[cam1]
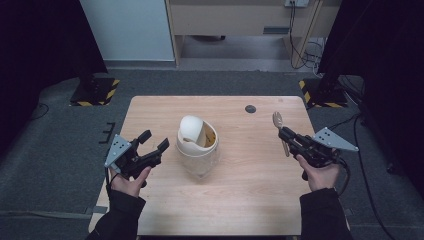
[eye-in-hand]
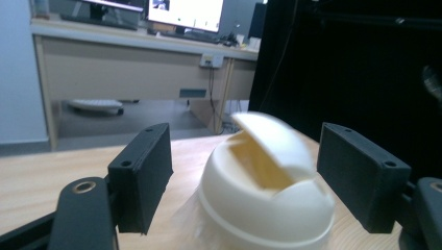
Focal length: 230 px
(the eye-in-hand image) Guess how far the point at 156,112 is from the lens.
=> 7.1 feet.
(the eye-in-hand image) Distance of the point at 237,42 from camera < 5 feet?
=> Nope.
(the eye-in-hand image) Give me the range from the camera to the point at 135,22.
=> 6.6 feet.
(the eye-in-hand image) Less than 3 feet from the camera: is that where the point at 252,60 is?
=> Nope.
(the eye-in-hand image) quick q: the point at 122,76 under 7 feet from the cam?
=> Yep.
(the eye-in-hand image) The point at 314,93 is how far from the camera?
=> 5.1 feet.
